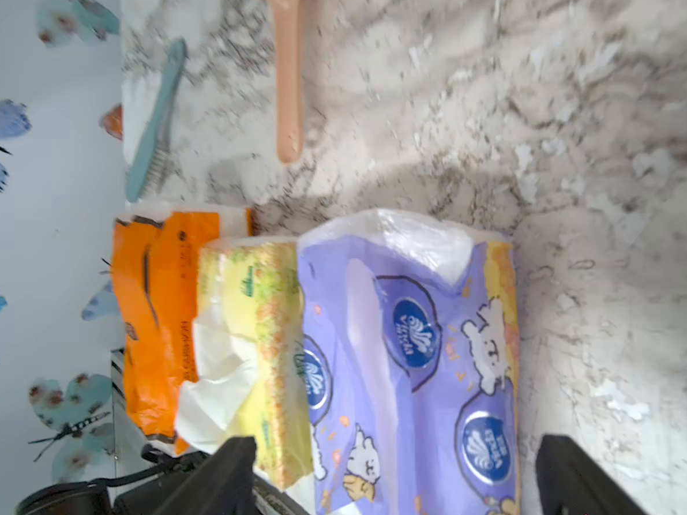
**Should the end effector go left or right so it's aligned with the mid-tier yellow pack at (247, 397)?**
left

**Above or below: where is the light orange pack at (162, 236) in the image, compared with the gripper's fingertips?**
above

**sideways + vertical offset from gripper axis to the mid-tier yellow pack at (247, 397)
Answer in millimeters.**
left: 75 millimeters and down: 73 millimeters

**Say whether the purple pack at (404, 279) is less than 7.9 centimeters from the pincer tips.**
yes

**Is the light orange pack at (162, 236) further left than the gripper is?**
yes

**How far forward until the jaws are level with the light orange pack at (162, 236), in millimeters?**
160 millimeters

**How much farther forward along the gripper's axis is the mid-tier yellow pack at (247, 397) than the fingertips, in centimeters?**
8.7 centimeters

